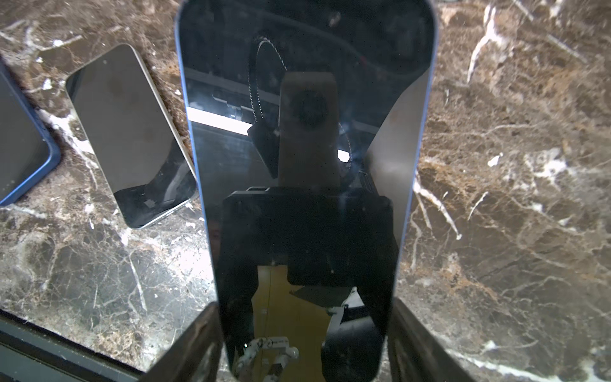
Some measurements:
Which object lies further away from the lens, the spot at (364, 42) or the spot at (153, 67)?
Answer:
the spot at (153, 67)
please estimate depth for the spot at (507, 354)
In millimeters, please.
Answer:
169 mm
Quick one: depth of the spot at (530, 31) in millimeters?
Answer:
188 mm
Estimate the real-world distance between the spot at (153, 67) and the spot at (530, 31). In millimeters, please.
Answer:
342 mm
